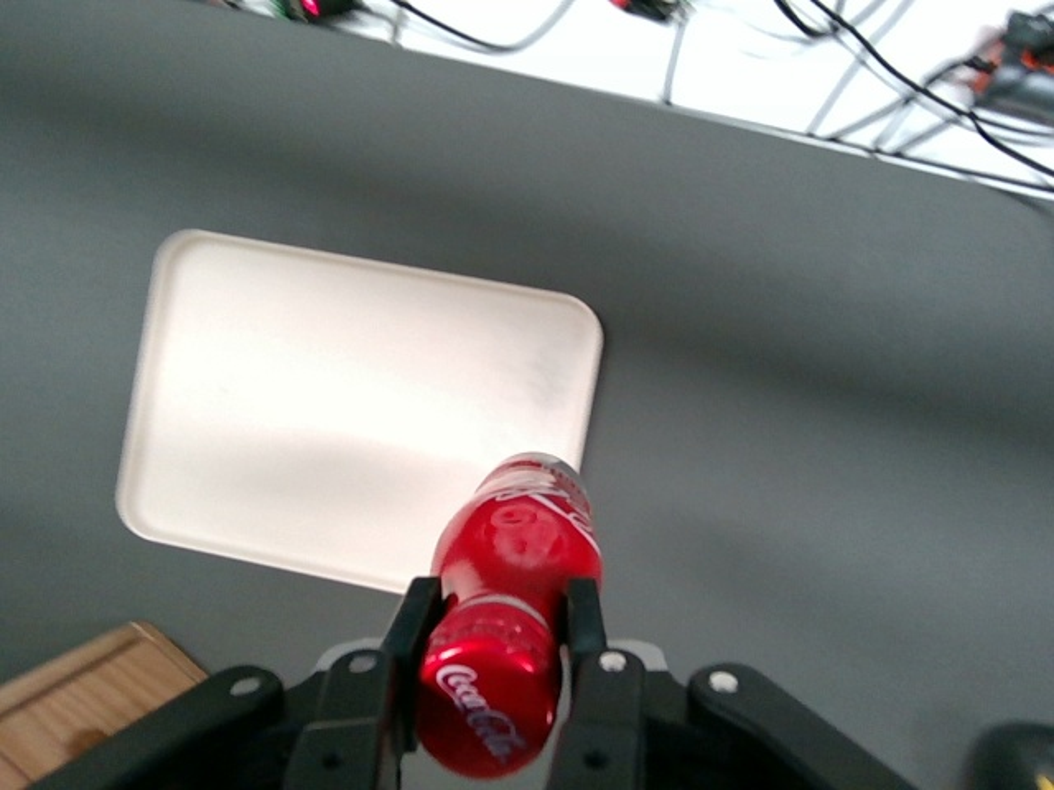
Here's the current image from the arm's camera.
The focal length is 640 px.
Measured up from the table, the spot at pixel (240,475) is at 0.0 inches.
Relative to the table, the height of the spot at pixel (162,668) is 0.8 inches.
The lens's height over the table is 20.7 inches.
